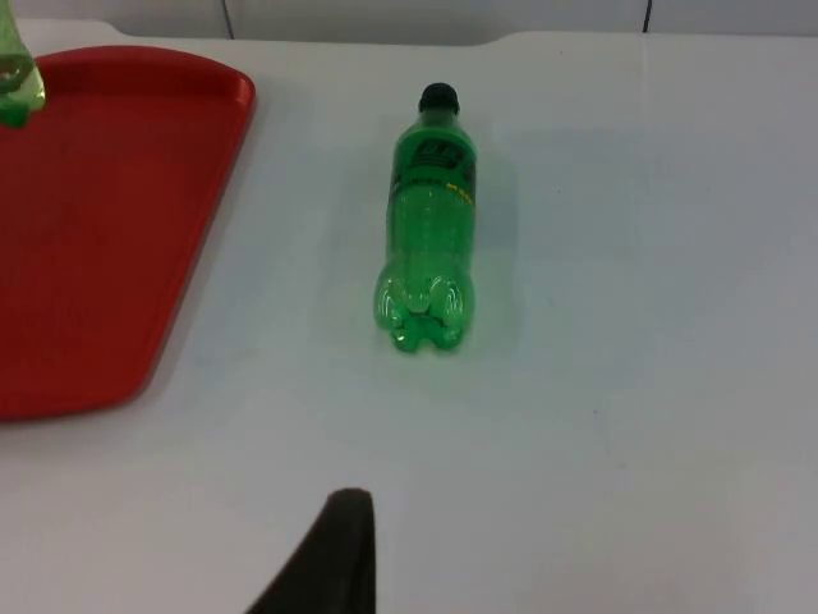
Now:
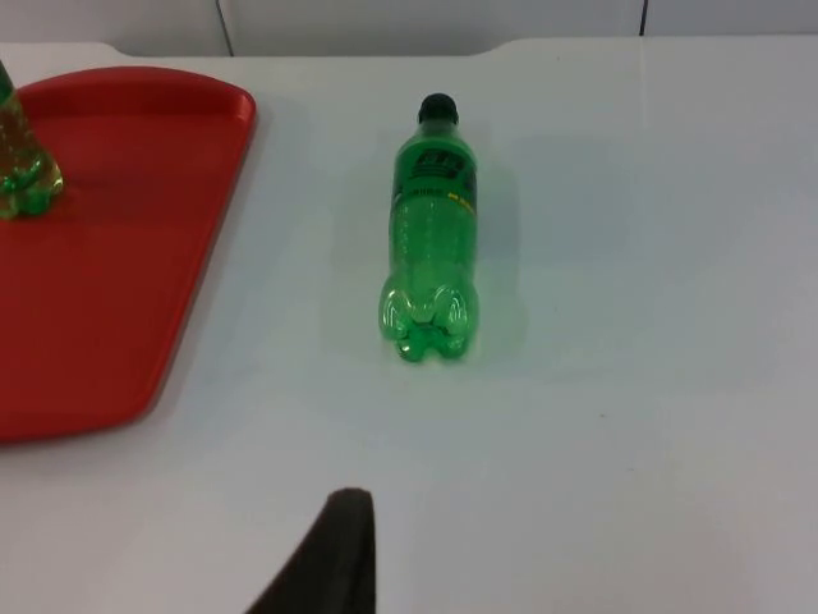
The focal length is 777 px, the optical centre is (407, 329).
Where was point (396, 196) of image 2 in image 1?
[395, 184]
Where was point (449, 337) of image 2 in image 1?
[444, 328]
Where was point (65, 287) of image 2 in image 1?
[58, 266]
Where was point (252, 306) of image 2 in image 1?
[246, 291]
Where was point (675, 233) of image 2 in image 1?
[673, 231]
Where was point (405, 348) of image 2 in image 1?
[400, 338]
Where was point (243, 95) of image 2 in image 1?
[242, 78]
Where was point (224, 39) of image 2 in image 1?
[224, 20]
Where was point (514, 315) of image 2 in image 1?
[510, 308]
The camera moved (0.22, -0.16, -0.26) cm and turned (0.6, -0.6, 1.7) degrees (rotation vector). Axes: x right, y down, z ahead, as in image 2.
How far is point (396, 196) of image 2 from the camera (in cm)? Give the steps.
Match in image 1: (395, 184)
Lens distortion: small
With the camera's turn undone = (395, 184) rotated by (-0.6, 0.6, -1.7) degrees = (399, 193)
Disparity in x = 399 - 396 = 3 px, too small to triangulate
Depth by eye ~ 52.2 cm
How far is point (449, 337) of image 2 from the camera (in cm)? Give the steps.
Match in image 1: (444, 328)
Lens distortion: small
With the camera's turn undone = (444, 328) rotated by (-0.6, 0.6, -1.7) degrees = (452, 335)
Disparity in x = 452 - 449 = 3 px, too small to triangulate
Depth by eye ~ 46.5 cm
